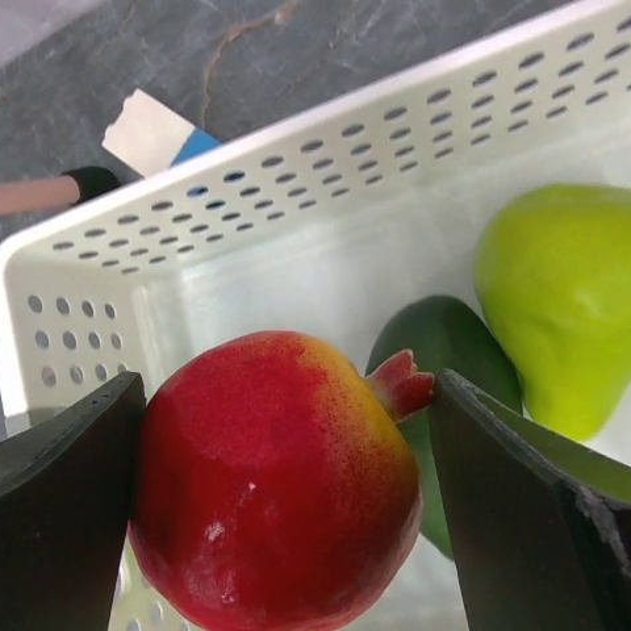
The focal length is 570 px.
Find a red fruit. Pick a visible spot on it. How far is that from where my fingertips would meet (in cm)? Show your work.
Where the fingertips would meet: at (288, 383), depth ≈ 14.9 cm
Red fruit: at (278, 473), depth ≈ 10.8 cm
Forward = object depth - fingertip depth = 10.8 - 14.9 = -4.1 cm
Right of the fingertips ≈ -0.2 cm
Down from the fingertips ≈ 1.3 cm
Distance = √(forward² + right² + down²) = √((-4.1)² + (-0.2)² + 1.3²) = 4.3 cm
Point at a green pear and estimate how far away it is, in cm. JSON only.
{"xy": [586, 296], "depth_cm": 16.8}
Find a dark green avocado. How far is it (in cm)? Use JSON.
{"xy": [442, 342], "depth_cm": 19.1}
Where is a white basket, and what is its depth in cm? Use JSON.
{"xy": [330, 171], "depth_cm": 21.7}
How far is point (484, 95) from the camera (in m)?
0.191
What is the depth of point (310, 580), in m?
0.105
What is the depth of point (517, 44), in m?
0.168
